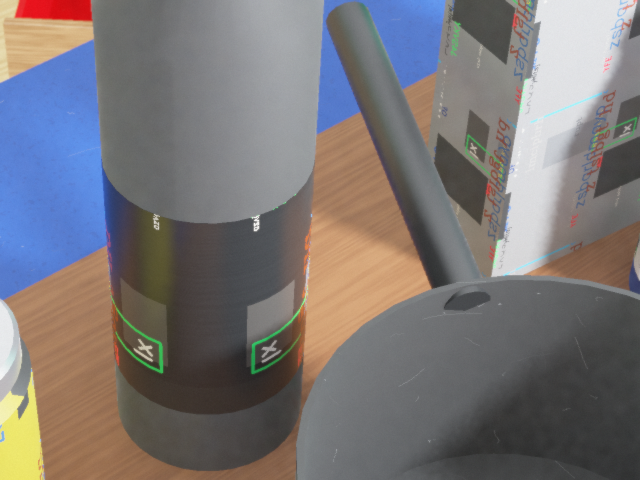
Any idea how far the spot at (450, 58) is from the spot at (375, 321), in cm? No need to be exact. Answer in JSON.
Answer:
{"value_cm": 18}
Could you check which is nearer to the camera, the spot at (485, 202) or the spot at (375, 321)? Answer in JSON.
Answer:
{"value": "spot at (375, 321)"}
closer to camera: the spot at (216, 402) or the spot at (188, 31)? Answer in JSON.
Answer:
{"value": "spot at (188, 31)"}
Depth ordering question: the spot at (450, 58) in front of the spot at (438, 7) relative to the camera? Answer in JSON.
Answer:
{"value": true}
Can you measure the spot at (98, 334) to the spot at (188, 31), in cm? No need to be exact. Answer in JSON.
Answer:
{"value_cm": 26}
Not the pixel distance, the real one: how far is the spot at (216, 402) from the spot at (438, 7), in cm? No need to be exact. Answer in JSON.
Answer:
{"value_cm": 41}
